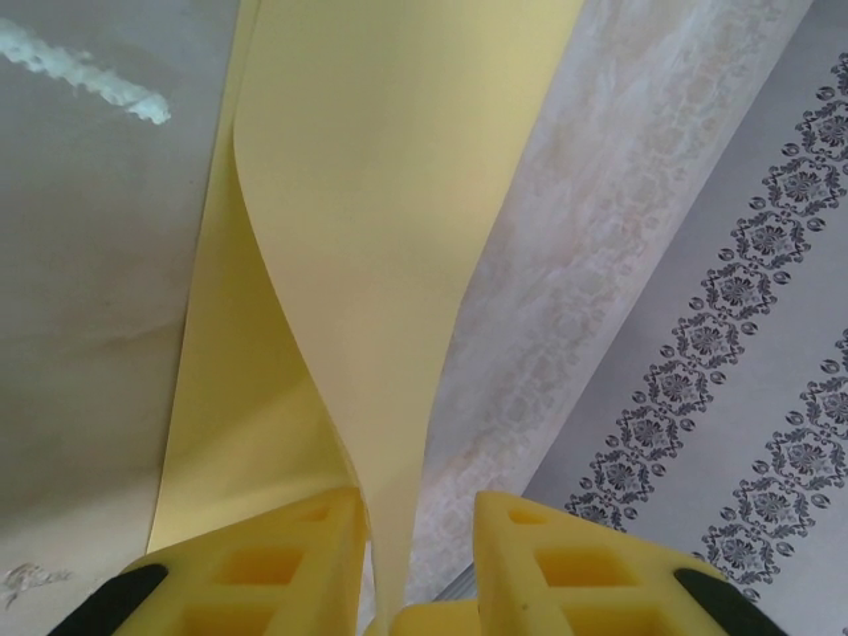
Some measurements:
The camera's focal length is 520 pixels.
How far must I push the gripper forward so the fingertips line up with the yellow paper sheet @ (x=387, y=113)? Roughly is fine.
3 cm
up or down in the picture so the gripper points at the yellow paper sheet @ (x=387, y=113)
A) down B) up
B)
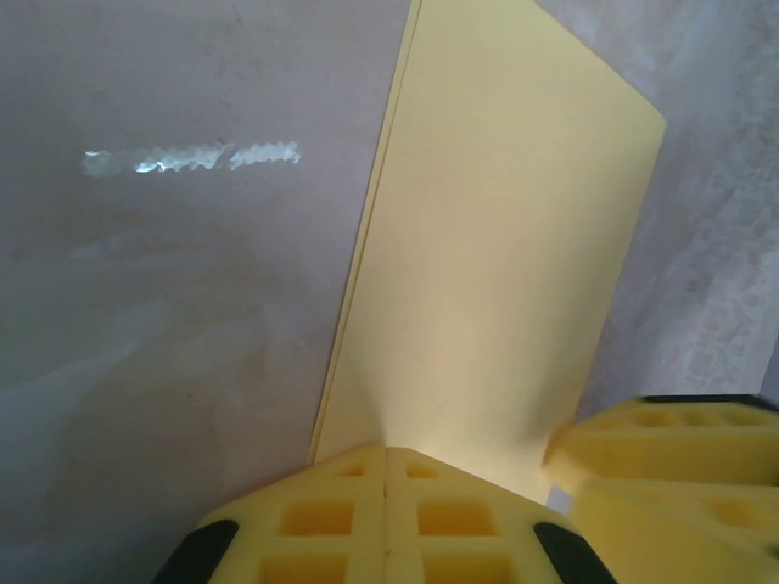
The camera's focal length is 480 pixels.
How far must I push the gripper forward so the fingertips line up with the yellow paper sheet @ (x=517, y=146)? Roughly is fine.
3 cm
up or down in the picture so the gripper points at the yellow paper sheet
A) up B) down
A)
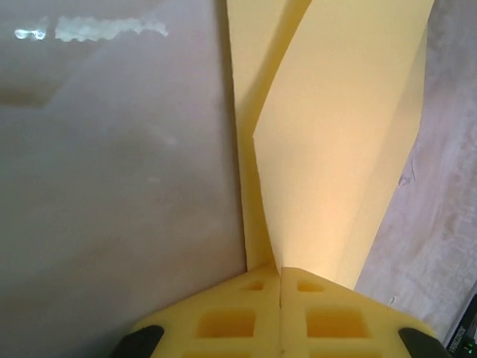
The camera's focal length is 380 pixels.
up or down in the picture so the gripper points at the yellow paper @ (x=333, y=143)
A) up B) down
A)
